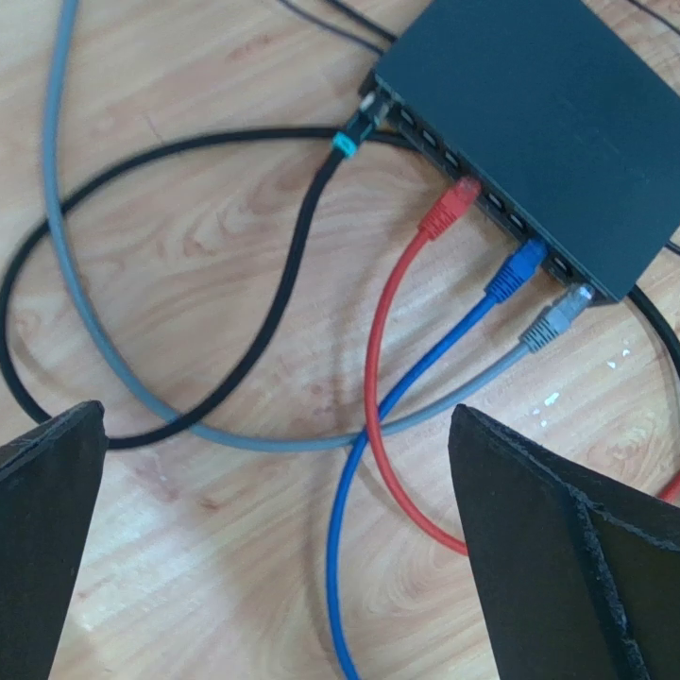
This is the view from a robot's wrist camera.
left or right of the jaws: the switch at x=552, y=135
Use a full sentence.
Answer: Relative to my fingers, the switch at x=552, y=135 is on my right.
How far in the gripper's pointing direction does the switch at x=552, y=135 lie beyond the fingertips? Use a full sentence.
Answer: In the gripper's forward direction, the gap from the tips to the switch at x=552, y=135 measures 179mm.
